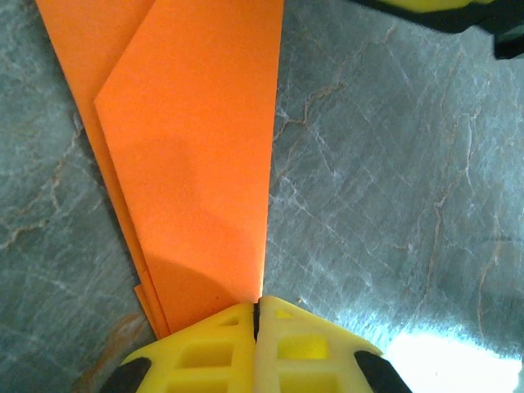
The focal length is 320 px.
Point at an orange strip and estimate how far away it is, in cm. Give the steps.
Pixel: (184, 102)
Opposite edges: (112, 157), (269, 168)
Span in the image = √((269 - 112)² + (168 - 157)²) = 157 px
True span ≈ 4.5 cm
Distance = focal length × true span / span in the image = 320 × 4.5 / 157 = 9.2 cm
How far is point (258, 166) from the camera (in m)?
0.10
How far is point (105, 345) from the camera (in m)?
0.07
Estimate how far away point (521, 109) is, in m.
0.27
